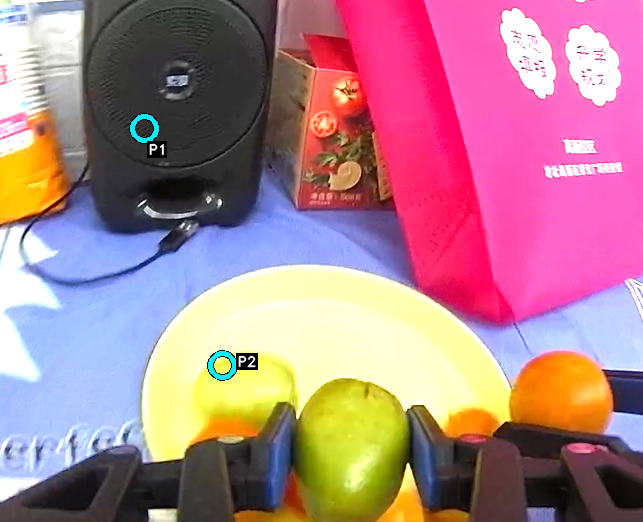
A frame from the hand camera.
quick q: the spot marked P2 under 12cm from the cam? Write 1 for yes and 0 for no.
0
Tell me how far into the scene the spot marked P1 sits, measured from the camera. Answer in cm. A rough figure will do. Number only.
30
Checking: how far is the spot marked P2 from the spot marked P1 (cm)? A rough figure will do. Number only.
17
